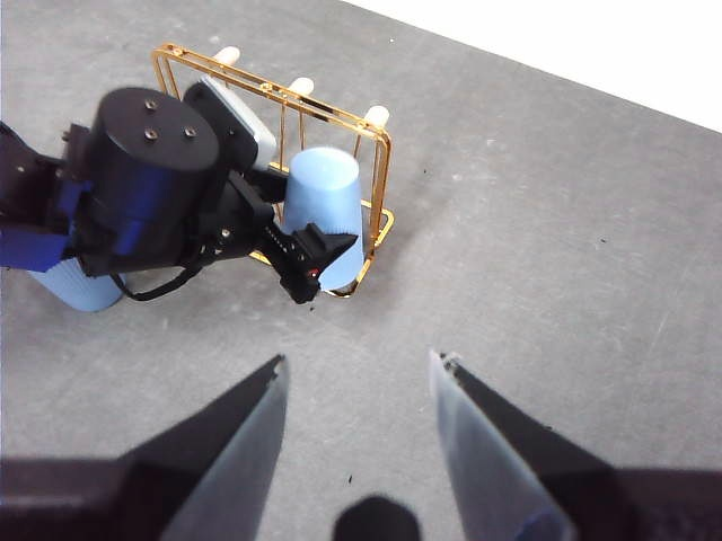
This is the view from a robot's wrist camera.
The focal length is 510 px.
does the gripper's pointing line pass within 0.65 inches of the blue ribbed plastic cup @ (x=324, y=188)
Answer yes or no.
No
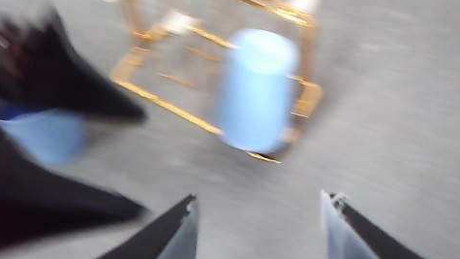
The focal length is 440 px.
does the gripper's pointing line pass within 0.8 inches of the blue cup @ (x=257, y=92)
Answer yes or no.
No
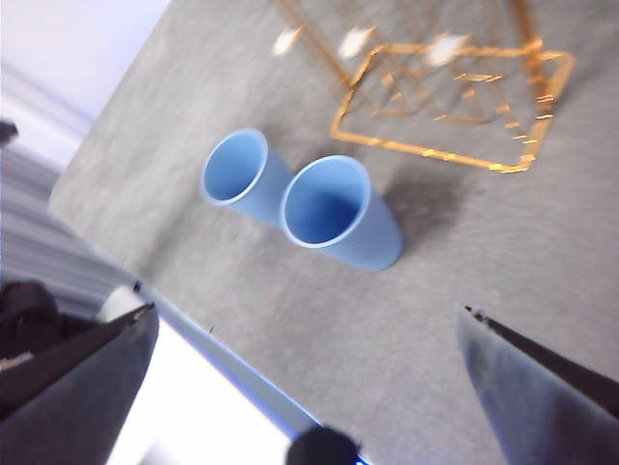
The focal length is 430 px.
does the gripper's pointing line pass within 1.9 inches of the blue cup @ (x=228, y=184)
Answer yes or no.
No
